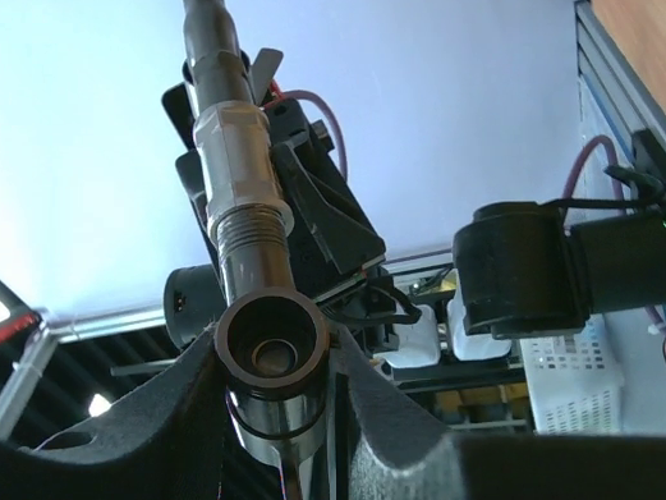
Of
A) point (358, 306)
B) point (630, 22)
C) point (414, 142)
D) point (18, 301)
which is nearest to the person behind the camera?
point (358, 306)

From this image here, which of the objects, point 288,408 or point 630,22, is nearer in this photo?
point 288,408

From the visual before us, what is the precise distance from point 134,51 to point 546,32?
445mm

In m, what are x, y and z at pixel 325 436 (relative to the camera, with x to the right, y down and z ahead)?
(-0.002, 0.045, 0.132)

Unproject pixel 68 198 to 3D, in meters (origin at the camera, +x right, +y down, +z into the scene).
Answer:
(-0.379, -0.073, 0.766)

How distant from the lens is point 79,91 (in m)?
0.651

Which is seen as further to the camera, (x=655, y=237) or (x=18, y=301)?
(x=18, y=301)

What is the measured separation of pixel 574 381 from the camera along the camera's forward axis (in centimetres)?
67.3

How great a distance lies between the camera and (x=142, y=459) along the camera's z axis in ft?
0.201

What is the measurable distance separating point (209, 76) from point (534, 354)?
2.021 ft

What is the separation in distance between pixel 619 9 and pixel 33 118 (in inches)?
25.37

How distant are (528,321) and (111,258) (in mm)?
680

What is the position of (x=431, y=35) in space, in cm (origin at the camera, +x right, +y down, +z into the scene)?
(10.3, -22.6, 59.0)

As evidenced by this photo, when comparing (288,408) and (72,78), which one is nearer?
(288,408)

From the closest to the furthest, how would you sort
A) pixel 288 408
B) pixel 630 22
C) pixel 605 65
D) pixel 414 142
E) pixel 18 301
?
pixel 288 408
pixel 630 22
pixel 605 65
pixel 414 142
pixel 18 301

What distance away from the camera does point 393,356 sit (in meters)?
0.580

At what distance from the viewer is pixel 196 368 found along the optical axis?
0.106 m

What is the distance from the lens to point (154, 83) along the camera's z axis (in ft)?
2.098

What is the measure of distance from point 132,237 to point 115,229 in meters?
0.026

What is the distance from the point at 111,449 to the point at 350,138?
63.7 centimetres

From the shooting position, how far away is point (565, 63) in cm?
60.3

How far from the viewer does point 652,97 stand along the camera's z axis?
40.3 cm

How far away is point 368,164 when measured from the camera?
704mm
